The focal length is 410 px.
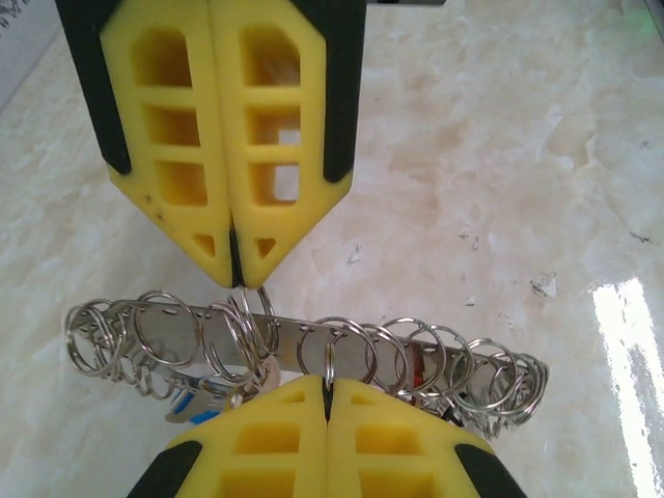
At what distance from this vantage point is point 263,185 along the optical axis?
0.288ft

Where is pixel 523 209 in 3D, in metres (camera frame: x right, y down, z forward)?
(0.125, -0.027, 0.257)

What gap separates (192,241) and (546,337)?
199 millimetres

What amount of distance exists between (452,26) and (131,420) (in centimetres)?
40.8

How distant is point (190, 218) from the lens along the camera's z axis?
0.087 metres

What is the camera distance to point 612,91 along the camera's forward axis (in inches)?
11.15

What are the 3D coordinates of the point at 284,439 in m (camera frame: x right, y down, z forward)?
(-0.007, 0.034, 0.073)

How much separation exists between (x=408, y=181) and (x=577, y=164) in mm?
109

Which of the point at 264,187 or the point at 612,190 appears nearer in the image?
the point at 264,187

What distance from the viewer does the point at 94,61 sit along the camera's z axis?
0.233 feet

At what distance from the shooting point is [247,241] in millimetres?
89

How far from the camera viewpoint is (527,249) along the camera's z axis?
0.243m

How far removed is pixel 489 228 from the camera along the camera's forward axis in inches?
10.10

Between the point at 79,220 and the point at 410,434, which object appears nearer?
the point at 410,434

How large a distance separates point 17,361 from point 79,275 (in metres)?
0.076

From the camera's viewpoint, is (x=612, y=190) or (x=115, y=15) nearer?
(x=115, y=15)

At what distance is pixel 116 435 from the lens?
0.254 m
